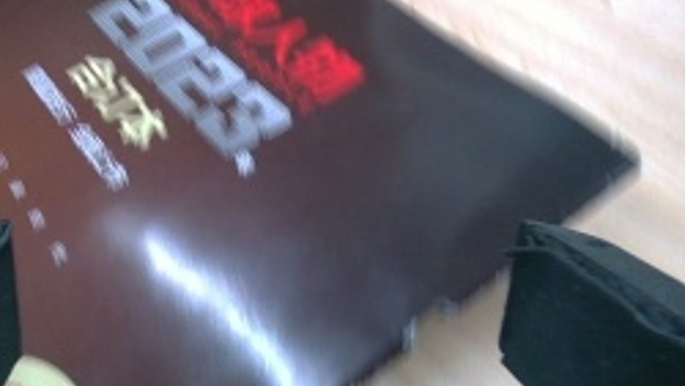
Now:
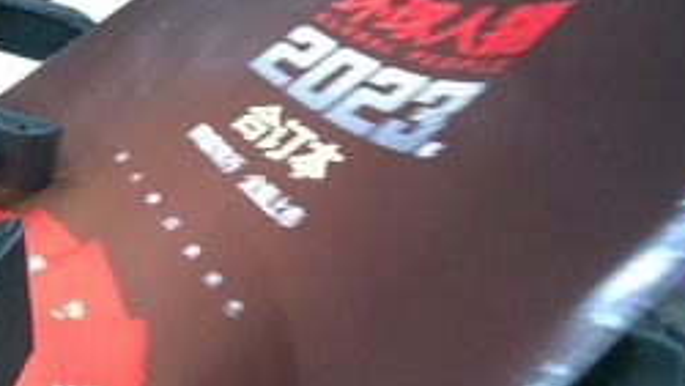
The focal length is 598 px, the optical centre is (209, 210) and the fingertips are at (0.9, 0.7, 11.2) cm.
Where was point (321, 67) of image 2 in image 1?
[155, 29]
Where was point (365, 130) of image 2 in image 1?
[190, 107]
